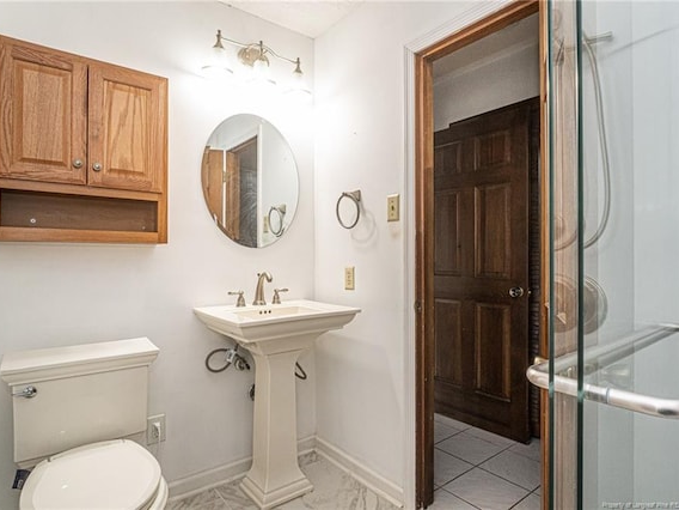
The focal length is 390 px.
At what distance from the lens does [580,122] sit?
513 mm

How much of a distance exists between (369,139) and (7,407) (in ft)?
6.47

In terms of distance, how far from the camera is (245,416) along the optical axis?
2186mm

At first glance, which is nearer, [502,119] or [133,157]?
[133,157]

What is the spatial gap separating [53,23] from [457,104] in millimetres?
2496

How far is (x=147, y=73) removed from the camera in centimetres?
181

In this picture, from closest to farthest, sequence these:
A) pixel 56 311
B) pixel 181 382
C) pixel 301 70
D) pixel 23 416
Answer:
pixel 23 416 < pixel 56 311 < pixel 181 382 < pixel 301 70

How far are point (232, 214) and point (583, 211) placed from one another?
1.90m

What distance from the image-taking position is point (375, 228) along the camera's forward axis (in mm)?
2039

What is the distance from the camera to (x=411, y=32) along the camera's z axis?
6.03ft

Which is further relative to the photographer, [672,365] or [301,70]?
[301,70]

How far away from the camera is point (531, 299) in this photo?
2499mm

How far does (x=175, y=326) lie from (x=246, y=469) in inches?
35.1

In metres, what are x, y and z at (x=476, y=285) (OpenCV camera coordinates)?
(0.96, 0.21, 2.73)

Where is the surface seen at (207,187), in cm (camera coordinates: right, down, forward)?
(-70, -36, 209)

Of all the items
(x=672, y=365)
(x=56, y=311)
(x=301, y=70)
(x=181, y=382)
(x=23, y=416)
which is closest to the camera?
(x=672, y=365)

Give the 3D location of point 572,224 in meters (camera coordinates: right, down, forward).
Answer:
(0.32, -0.04, 0.52)

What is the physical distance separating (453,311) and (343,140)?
149 cm

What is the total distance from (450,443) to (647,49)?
7.93 ft

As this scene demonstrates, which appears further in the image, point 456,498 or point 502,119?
point 502,119

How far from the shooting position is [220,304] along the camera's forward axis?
83.5 inches

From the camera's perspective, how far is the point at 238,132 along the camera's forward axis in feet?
7.22

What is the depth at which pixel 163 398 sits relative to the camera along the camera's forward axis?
1.92 meters
